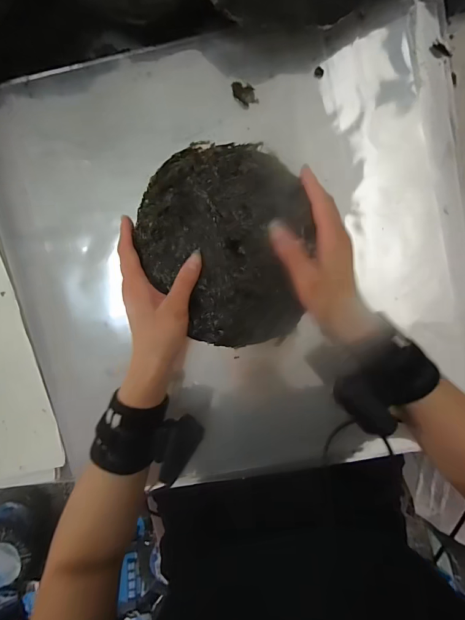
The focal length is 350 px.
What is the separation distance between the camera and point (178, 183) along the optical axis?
0.358 meters

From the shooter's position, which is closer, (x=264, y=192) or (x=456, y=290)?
(x=264, y=192)

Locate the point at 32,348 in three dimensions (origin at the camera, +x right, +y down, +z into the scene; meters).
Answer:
(-0.249, 0.049, 0.432)

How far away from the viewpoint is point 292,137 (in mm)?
397

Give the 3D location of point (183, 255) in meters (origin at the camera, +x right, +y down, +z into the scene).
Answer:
(-0.051, -0.057, 0.361)

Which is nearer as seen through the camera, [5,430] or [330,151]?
[330,151]

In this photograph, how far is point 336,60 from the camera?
0.376 meters

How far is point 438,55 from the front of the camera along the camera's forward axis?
0.386 m

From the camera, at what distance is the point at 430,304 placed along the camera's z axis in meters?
0.409

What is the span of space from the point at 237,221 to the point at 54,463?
1.242 feet

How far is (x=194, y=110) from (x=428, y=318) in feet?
1.190

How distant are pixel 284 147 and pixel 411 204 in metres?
0.159

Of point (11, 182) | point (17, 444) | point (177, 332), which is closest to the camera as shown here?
point (177, 332)

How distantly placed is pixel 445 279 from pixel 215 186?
0.942 ft

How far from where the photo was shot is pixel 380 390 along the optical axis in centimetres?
34.4

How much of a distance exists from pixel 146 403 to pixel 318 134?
34.6cm

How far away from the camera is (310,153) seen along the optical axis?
0.400m

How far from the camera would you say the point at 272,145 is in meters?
0.400

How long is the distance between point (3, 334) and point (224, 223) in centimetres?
30.8

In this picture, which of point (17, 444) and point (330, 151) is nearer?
point (330, 151)

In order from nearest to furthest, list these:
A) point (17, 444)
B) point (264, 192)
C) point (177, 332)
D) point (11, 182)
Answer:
point (177, 332), point (264, 192), point (11, 182), point (17, 444)

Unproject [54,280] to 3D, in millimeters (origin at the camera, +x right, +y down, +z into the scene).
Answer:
(-217, -35, 422)

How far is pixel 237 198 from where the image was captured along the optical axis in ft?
1.196
